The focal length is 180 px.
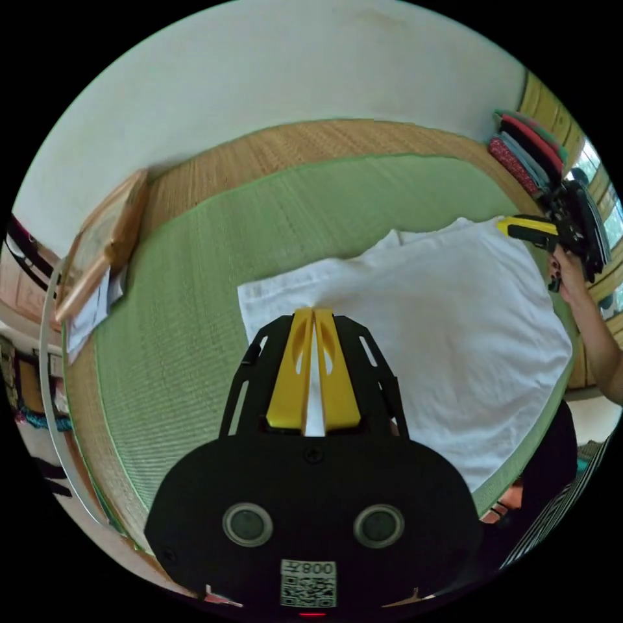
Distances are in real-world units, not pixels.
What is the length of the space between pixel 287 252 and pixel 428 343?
0.731ft

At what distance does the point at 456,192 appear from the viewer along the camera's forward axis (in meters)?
0.294

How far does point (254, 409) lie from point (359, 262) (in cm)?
21.9

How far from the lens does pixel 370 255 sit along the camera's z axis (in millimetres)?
237

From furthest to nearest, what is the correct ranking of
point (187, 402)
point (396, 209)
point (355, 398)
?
1. point (396, 209)
2. point (187, 402)
3. point (355, 398)

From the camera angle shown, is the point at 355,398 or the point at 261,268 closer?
the point at 355,398

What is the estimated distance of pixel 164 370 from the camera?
201 millimetres

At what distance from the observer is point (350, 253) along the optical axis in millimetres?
242

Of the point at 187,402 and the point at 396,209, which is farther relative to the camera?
the point at 396,209

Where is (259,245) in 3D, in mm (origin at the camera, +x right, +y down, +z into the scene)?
(-77, -103, 247)

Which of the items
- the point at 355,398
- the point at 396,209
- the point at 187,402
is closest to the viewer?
the point at 355,398

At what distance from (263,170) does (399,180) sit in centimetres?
28.5

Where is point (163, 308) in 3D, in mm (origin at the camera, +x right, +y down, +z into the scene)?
(-230, -13, 225)

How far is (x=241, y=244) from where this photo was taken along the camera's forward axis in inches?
9.79

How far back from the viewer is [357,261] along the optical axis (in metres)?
0.235

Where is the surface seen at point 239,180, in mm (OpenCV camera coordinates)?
(-152, -281, 296)

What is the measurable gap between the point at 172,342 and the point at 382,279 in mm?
300

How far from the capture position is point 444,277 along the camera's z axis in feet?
0.740

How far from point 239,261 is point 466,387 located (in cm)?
36.0

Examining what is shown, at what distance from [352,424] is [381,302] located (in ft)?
0.593

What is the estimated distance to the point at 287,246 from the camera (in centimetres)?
24.6

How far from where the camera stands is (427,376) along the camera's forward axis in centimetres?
19.2

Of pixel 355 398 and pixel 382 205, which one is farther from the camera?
pixel 382 205
